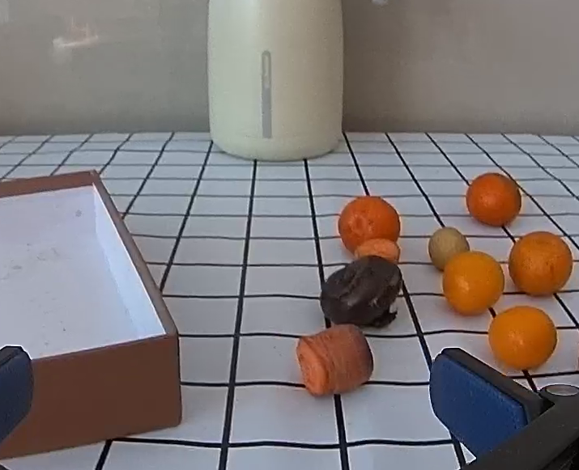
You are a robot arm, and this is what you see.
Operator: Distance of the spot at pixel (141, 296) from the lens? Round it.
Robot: 0.27 m.
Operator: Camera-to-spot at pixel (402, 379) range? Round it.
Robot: 0.27 m.
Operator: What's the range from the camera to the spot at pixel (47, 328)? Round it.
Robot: 0.29 m.
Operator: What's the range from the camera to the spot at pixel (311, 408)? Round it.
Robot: 0.25 m.
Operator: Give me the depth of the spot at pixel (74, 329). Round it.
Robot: 0.30 m.
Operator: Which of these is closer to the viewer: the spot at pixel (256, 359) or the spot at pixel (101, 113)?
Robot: The spot at pixel (256, 359).
